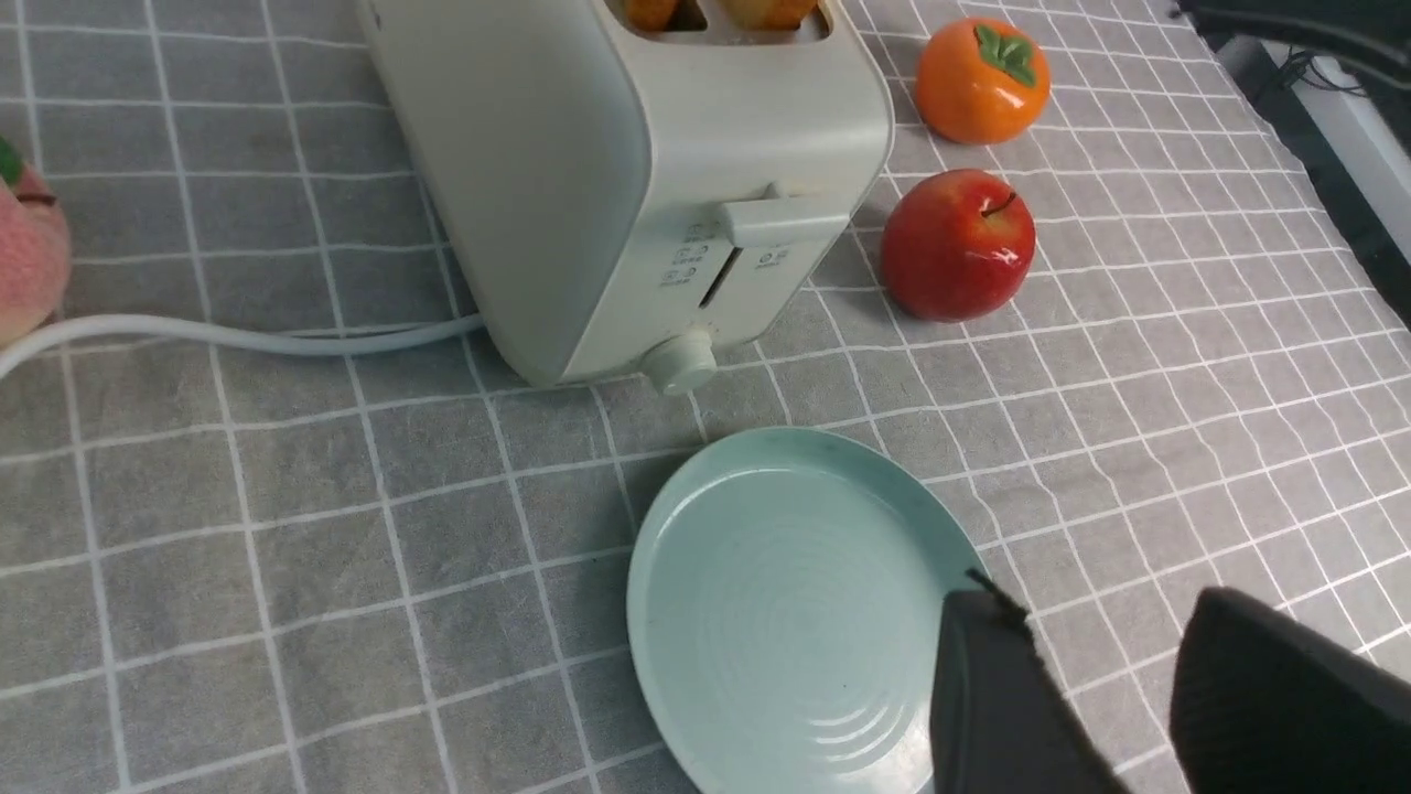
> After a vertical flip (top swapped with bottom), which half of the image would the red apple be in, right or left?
right
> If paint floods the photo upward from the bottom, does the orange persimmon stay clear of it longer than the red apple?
yes
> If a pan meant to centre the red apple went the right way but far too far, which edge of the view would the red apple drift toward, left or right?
left
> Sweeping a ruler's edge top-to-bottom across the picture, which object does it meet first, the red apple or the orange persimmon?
the orange persimmon
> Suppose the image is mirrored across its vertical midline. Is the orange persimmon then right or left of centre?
left
